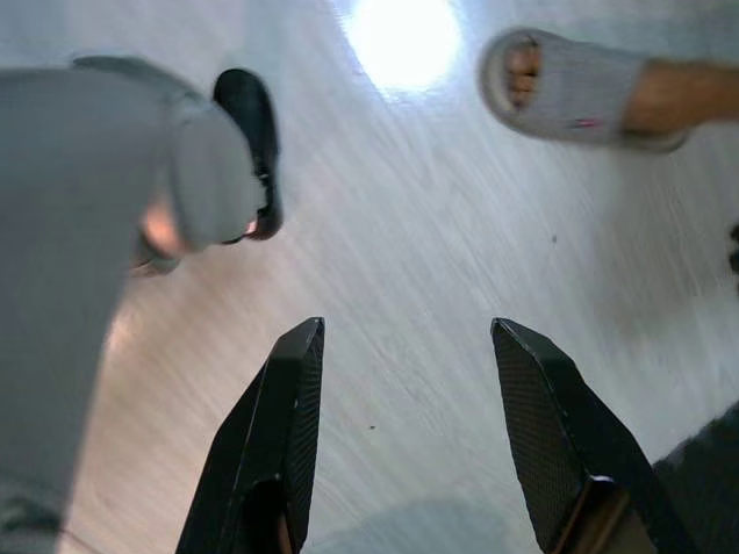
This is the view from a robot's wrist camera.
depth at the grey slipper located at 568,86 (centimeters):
51.7
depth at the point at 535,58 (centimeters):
51.4
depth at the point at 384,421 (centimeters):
69.6
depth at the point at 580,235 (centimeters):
61.8
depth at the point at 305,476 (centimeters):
8.0
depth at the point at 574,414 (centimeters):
7.5
